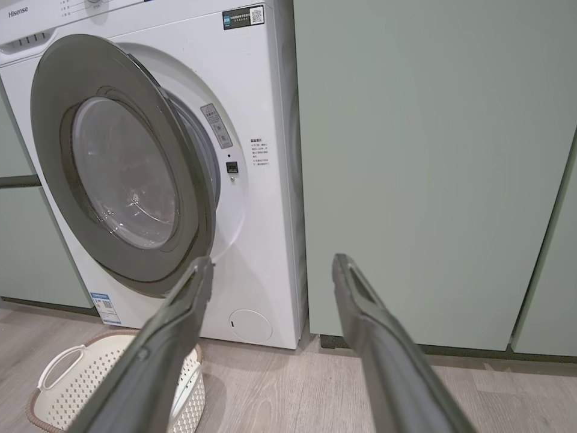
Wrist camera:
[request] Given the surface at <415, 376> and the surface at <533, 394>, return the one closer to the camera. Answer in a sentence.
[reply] The surface at <415, 376> is in front.
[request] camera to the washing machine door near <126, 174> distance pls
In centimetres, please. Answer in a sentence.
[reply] The depth is 66.7 cm.
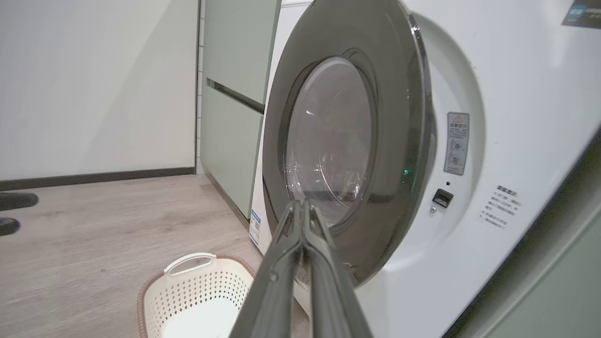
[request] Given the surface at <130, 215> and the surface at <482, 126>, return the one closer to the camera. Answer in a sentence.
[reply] The surface at <482, 126> is in front.
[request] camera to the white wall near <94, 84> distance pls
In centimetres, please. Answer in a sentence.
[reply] The depth is 87.0 cm.
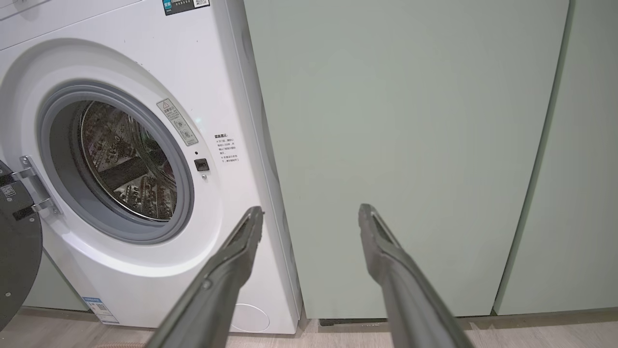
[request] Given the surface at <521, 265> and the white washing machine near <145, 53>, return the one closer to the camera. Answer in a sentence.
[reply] The white washing machine near <145, 53> is in front.
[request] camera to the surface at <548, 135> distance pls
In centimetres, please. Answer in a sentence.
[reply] The depth is 35.4 cm.
